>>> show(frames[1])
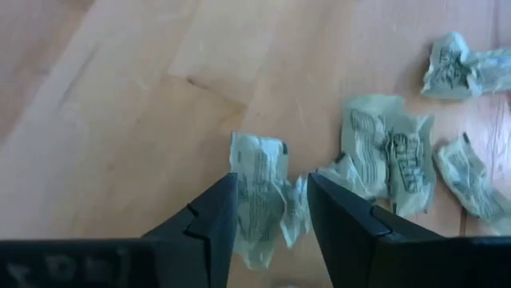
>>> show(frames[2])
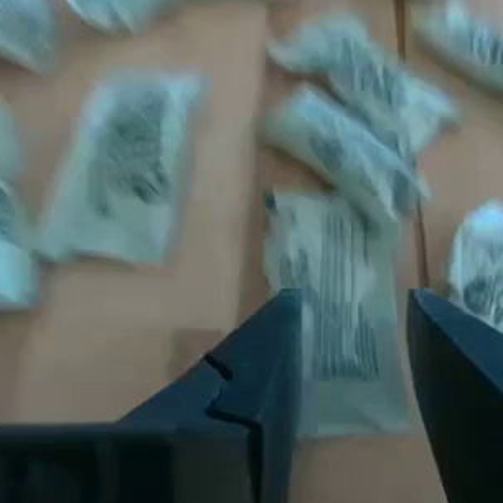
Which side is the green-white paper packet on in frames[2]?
left
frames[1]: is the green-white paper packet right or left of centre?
right
